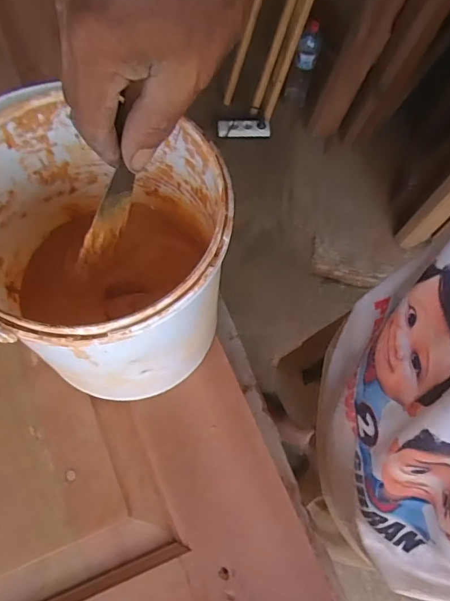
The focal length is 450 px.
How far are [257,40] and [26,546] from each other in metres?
1.608

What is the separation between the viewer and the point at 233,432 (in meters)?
0.409

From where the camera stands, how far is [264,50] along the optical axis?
1576 mm

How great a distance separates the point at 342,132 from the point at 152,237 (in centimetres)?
151.9

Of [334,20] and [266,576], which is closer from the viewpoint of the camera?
[266,576]

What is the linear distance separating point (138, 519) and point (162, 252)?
0.789 ft

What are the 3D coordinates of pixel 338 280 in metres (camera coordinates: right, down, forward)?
(0.378, -0.063, 1.502)

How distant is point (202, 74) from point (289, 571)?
14.88 inches

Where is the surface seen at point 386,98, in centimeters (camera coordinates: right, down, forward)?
(56.2, -69.6, 163.2)

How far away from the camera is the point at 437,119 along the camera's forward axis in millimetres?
1697

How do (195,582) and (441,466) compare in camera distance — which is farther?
(195,582)

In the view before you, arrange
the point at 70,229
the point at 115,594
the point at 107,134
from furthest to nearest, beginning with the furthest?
the point at 70,229
the point at 115,594
the point at 107,134

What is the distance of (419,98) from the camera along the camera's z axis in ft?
5.372

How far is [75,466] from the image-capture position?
392 mm

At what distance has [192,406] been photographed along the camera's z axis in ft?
1.355

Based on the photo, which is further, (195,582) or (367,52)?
(367,52)

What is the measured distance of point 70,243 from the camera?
421 mm

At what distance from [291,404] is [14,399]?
2.072ft

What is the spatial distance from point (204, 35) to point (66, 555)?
39.3 cm

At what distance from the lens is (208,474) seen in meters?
0.389

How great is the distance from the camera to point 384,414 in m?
0.366

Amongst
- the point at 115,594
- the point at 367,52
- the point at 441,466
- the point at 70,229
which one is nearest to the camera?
the point at 441,466

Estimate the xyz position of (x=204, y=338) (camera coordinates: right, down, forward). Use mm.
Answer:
(-20, 38, 435)
